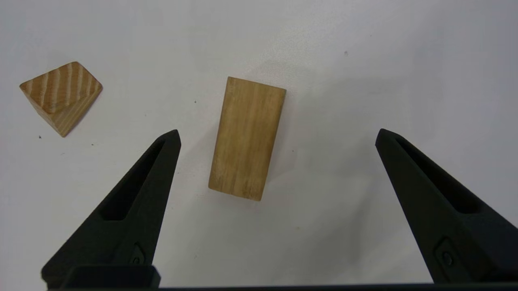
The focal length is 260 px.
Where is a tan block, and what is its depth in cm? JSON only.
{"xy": [247, 139], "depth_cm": 13.0}
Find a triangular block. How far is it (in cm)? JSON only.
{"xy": [60, 103], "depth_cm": 15.2}
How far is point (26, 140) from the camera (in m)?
0.179
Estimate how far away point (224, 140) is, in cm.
13.2
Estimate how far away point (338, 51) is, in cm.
14.6
